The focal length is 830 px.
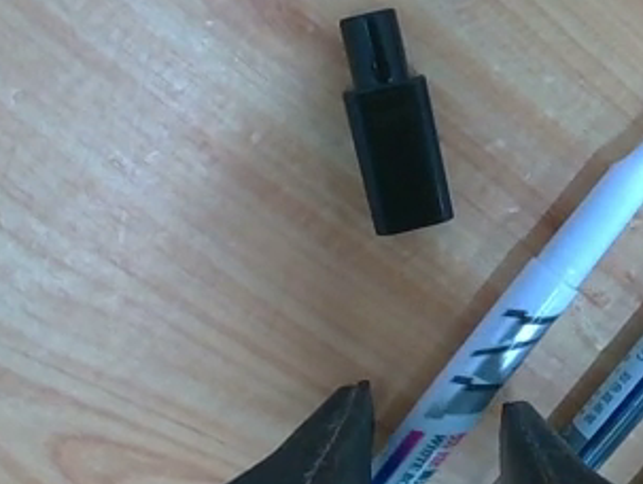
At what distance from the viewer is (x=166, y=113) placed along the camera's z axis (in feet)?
0.455

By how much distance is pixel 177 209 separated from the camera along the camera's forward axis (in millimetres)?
142

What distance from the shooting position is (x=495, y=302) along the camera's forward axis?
0.477 feet

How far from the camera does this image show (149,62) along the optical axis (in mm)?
137

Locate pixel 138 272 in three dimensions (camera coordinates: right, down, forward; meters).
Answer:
(-0.030, 0.005, 0.145)

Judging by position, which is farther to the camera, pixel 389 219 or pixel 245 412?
pixel 245 412

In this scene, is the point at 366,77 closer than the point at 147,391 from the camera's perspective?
Yes

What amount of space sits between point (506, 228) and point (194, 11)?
62mm

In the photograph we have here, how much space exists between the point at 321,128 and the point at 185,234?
29 millimetres

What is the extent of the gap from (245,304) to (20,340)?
0.038 meters

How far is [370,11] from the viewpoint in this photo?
13.4cm

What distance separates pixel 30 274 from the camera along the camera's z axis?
145 mm

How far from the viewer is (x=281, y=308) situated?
0.479 feet

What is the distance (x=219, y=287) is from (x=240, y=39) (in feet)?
0.134

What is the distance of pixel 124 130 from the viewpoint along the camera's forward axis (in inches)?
5.49

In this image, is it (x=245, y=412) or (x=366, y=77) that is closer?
(x=366, y=77)

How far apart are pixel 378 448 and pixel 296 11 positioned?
78 mm

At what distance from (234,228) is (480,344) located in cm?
4.7

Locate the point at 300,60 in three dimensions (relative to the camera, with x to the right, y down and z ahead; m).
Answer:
(-0.003, -0.029, 0.136)

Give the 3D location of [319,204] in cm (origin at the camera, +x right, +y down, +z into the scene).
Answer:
(0.0, -0.6, 14.2)

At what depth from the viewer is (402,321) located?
5.77 inches
